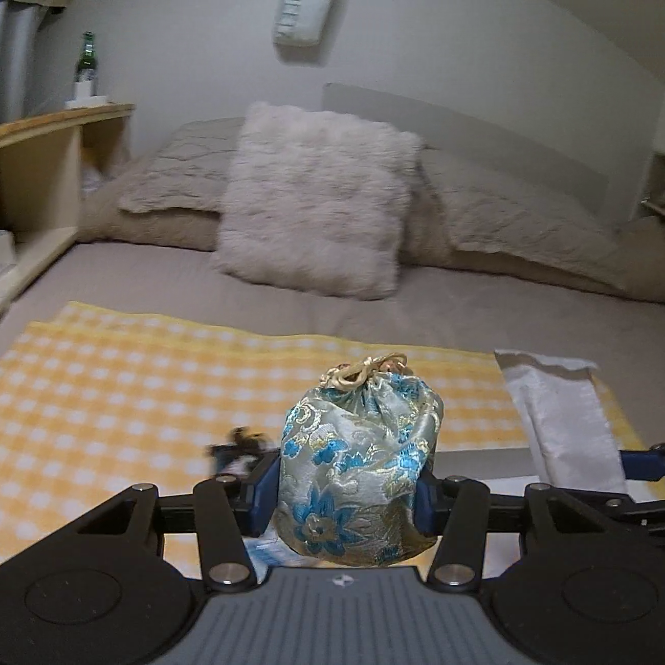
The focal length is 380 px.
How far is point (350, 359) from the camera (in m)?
0.55
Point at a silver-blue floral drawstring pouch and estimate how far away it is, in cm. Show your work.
Position in the image: (358, 442)
Opposite edges: (281, 453), (432, 463)
Size in the image = sqrt((432 - 281)^2 + (463 - 453)^2) = 151 px
Actual size ≈ 5.3 cm
Distance from the camera = focal length * actual size / size in the image = 380 * 5.3 / 151 = 13.3 cm
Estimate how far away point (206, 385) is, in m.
0.46
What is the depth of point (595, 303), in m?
0.93
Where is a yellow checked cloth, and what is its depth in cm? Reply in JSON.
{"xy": [100, 402], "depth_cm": 38.6}
